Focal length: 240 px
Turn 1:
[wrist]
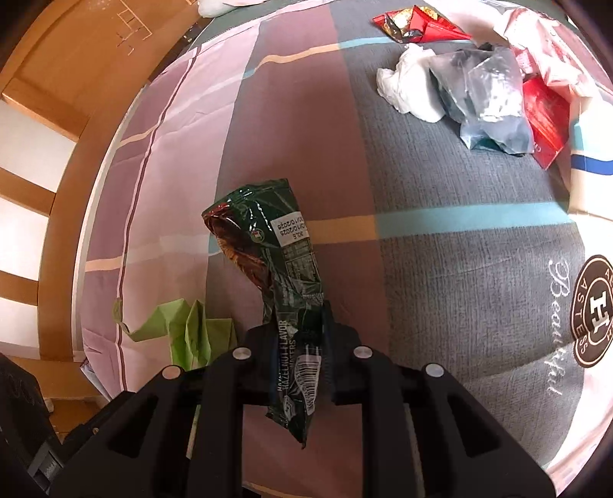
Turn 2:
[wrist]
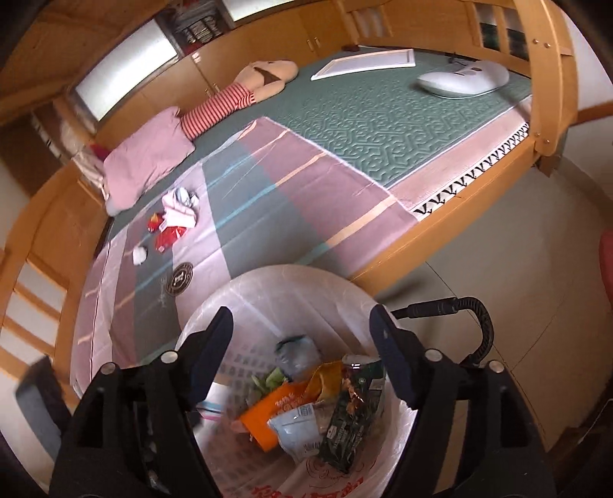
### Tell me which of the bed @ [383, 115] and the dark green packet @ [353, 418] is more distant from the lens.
The bed.

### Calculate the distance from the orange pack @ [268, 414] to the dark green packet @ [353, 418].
12.0 cm.

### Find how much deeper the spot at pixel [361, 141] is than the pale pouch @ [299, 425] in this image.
24.3 cm.

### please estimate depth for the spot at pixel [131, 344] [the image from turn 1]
18.6 cm.

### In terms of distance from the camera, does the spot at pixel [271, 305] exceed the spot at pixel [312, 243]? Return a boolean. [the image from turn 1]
False

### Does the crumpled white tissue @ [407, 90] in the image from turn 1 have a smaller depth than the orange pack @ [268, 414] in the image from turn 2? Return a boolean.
True

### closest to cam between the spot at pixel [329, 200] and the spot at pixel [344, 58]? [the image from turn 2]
The spot at pixel [329, 200].

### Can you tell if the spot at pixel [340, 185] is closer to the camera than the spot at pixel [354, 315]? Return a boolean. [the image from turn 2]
False

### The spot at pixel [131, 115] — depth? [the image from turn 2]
106.4 cm.

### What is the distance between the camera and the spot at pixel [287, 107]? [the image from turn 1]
17.8 cm.

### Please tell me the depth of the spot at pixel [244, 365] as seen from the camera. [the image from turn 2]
30.9 cm.

